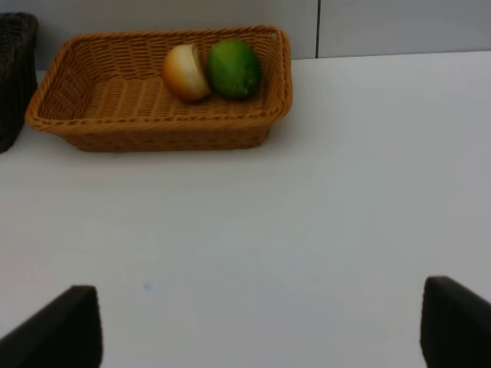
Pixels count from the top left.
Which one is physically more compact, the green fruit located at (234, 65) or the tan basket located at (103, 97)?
the green fruit
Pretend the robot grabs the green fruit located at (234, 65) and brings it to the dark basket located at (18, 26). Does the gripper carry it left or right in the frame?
left
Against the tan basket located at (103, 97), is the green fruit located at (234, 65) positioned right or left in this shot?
right
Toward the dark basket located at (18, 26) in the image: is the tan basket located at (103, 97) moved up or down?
up
